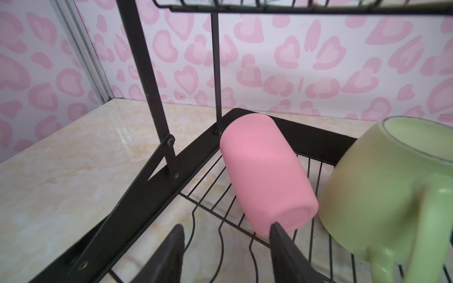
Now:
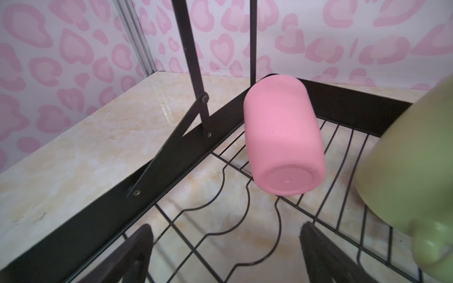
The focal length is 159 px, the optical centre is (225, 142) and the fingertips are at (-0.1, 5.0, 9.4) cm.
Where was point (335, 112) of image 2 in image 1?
[294, 143]
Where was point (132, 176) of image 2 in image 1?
[77, 245]
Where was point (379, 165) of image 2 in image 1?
[337, 197]
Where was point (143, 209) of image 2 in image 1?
[92, 281]
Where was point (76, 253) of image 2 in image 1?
out of view
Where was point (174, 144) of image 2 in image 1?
[135, 194]
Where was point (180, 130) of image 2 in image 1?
[143, 177]
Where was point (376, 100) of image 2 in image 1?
[328, 135]
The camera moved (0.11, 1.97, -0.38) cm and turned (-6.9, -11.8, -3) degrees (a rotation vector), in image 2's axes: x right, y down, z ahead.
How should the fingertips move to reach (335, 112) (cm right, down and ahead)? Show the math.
Same point in image 1: (294, 143)
Lens distortion: small, but non-square pixels can throw off triangulation
Depth ~ 23.2 cm
Right of the camera ~ 16.1 cm
Down from the camera ~ -4.1 cm
From the fingertips = (right, down, depth) - fingertips = (16.1, -4.1, 23.2) - (-0.1, 5.0, 9.4) = (16.2, -9.1, 13.8) cm
Between the fingers? no
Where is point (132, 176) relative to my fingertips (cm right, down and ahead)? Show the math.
Same point in image 1: (77, 245)
Lens distortion: small, but non-square pixels can throw off triangulation
Depth ~ 14.9 cm
Right of the camera ~ -8.7 cm
Down from the camera ~ 3.0 cm
From the fingertips = (right, down, depth) - fingertips = (-8.7, 3.0, 14.9) - (-0.1, 5.0, 9.4) = (-8.6, -2.0, 5.5) cm
Between the fingers? no
